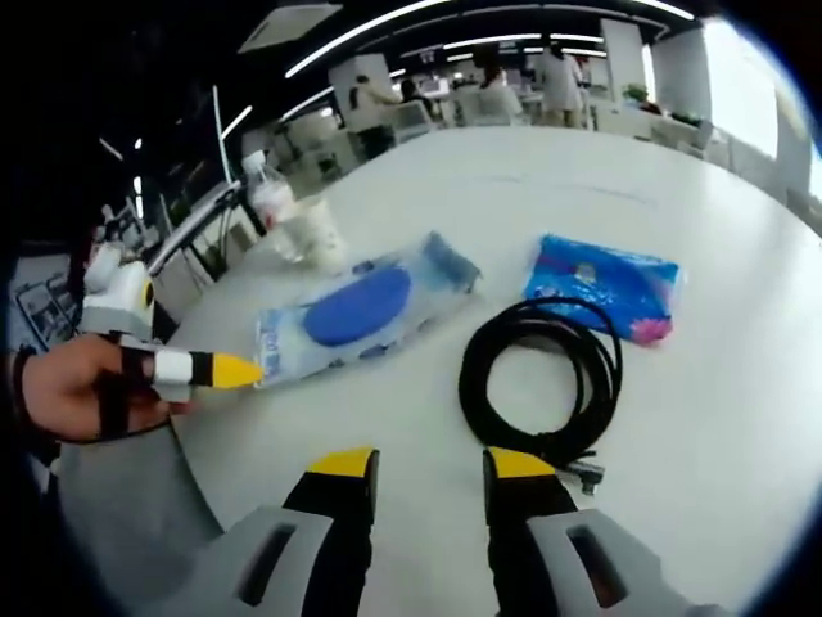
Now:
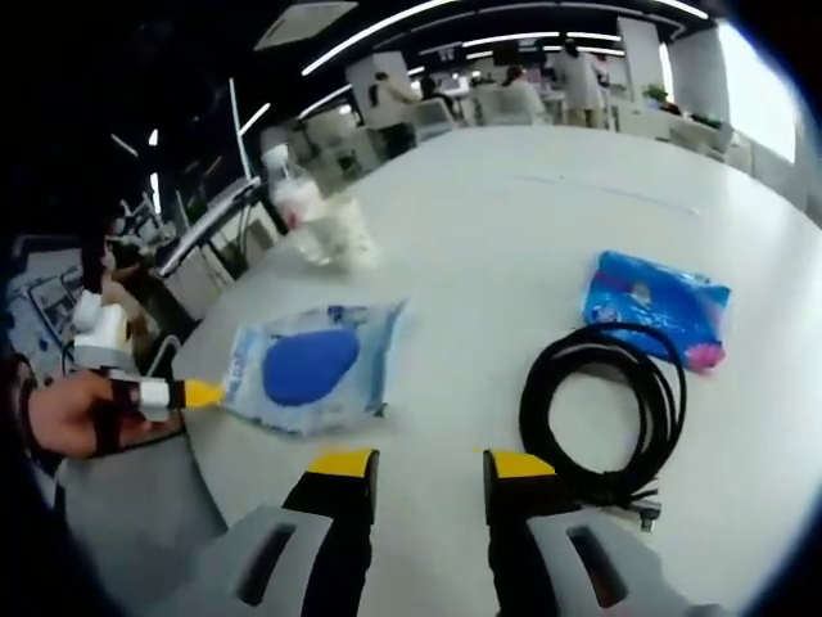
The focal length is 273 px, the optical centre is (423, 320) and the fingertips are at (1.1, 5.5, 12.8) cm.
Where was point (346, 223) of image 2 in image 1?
[316, 222]
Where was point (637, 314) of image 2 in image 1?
[580, 292]
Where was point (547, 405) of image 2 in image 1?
[486, 377]
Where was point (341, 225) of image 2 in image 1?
[311, 224]
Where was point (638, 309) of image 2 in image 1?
[582, 287]
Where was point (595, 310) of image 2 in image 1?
[537, 290]
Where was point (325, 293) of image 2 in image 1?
[299, 288]
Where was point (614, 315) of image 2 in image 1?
[556, 293]
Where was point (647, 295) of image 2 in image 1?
[592, 275]
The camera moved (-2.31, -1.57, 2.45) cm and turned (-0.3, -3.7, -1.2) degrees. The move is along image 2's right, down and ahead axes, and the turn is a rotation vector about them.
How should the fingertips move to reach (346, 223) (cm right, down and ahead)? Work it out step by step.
Match in image 1: (316, 222)
Lens distortion: small
With the camera's turn undone = (316, 222) rotated by (0.3, 3.7, 1.2) degrees = (338, 221)
Parallax in x = 338 - 346 = -8 px, too small to triangulate
Estimated depth ~ 27.0 cm
Right of the camera ~ -8.3 cm
Down from the camera ~ -10.4 cm
Offset = (right, down, depth) - fingertips = (-8.3, -10.4, 27.0) - (1.1, 5.5, 12.8) = (-9.4, -15.9, 14.2) cm
If I closed now, would that point be between the fingertips? no
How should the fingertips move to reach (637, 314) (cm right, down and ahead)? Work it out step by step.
Match in image 1: (580, 292)
Lens distortion: too large to triangulate
Estimated depth ~ 15.8 cm
Right of the camera ~ 16.0 cm
Down from the camera ~ -0.4 cm
Offset = (right, down, depth) - fingertips = (16.0, -0.4, 15.8) - (1.1, 5.5, 12.8) = (14.9, -5.9, 3.0) cm
If I closed now, would that point be between the fingertips? no
